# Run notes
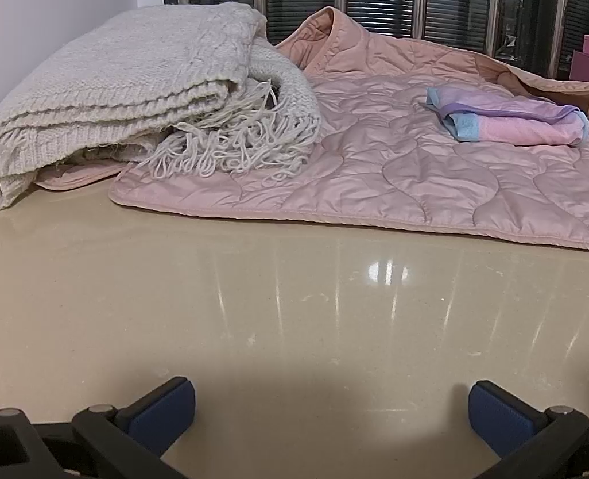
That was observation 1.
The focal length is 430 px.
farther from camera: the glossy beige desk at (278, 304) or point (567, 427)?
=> glossy beige desk at (278, 304)
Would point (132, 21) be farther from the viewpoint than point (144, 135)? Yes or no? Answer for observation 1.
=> Yes.
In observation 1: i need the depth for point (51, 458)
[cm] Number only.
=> 6.5
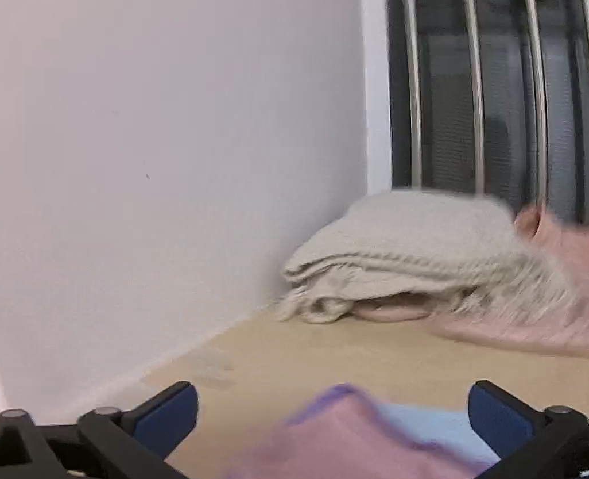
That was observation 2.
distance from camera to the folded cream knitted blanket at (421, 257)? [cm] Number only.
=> 46.0
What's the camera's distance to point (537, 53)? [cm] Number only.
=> 73.6
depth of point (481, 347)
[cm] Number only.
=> 33.6
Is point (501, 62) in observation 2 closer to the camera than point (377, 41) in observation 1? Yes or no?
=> No.
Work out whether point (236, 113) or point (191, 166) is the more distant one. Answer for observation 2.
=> point (236, 113)
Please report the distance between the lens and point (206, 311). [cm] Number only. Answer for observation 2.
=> 44.8
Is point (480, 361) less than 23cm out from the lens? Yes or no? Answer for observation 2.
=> No.
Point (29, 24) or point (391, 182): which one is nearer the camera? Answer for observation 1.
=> point (391, 182)
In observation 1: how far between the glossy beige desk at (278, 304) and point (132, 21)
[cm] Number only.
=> 41.8
